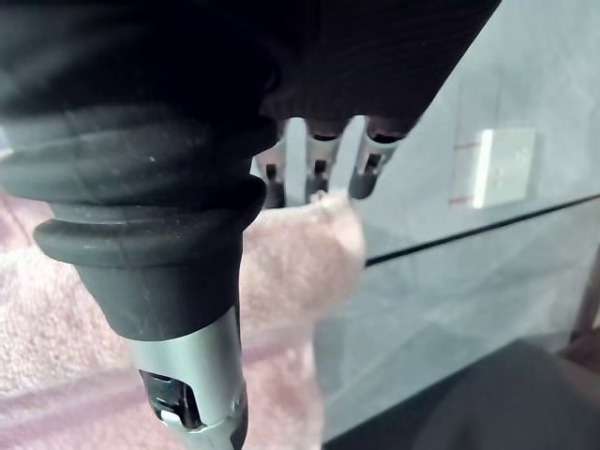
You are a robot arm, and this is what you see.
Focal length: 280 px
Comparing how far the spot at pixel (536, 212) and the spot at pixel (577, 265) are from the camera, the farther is the spot at pixel (577, 265).
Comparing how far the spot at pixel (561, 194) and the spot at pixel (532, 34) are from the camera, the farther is the spot at pixel (561, 194).
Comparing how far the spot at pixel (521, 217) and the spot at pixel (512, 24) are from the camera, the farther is the spot at pixel (521, 217).
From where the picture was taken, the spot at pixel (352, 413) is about 39cm away.
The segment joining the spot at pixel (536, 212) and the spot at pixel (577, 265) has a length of 26cm.
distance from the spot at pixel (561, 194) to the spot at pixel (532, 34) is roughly 29cm
